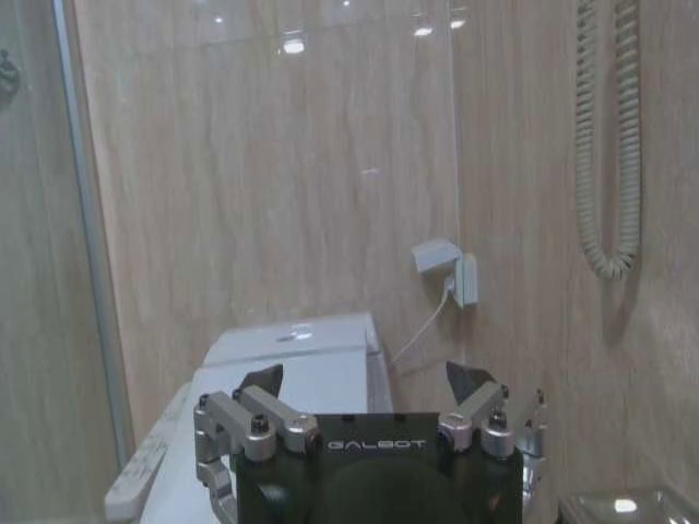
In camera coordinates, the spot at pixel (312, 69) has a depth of 96.9 centimeters.
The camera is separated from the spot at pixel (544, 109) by 55.7 centimeters.
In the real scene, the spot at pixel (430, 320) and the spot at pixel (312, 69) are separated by 62.2 centimeters, point to point.
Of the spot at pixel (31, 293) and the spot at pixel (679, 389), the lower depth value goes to the spot at pixel (679, 389).
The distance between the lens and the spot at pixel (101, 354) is 102.2 centimeters.
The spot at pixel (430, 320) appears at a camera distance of 101.2 centimeters.
